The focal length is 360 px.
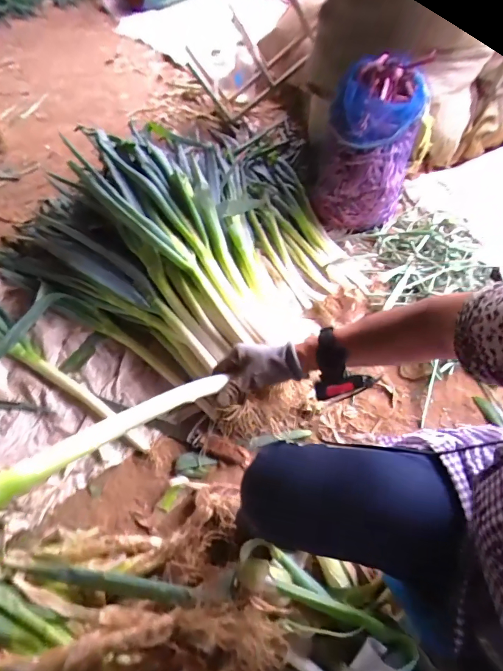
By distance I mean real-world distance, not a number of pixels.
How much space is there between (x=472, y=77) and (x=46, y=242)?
1344 millimetres

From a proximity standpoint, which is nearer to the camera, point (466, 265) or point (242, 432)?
point (242, 432)

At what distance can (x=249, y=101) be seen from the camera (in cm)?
164.4

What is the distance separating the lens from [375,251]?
1073 millimetres

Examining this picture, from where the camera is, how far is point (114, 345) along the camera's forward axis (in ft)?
3.318

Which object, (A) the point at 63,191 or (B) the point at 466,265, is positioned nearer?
(B) the point at 466,265

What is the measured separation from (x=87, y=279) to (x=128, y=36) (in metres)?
2.101

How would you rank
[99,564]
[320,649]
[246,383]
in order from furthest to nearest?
1. [99,564]
2. [320,649]
3. [246,383]

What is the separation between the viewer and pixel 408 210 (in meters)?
1.165

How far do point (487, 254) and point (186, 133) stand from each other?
1368mm

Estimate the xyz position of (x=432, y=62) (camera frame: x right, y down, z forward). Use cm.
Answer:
(44.2, -66.9, 87.9)

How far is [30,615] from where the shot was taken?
1.942 ft

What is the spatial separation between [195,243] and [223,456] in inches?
20.94

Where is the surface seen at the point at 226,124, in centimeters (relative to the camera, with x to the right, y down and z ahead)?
(-10.5, -90.1, 153.4)

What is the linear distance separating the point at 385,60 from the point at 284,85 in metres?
0.900

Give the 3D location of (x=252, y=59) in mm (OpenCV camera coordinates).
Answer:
(4, -1189, 1550)

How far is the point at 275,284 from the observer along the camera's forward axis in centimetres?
106.8

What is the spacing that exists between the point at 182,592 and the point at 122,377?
0.519m

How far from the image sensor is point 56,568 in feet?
2.097

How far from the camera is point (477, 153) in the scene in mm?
1229

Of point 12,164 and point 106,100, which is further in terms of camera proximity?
point 106,100

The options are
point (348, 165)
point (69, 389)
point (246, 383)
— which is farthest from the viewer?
point (348, 165)

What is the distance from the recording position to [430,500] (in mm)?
399
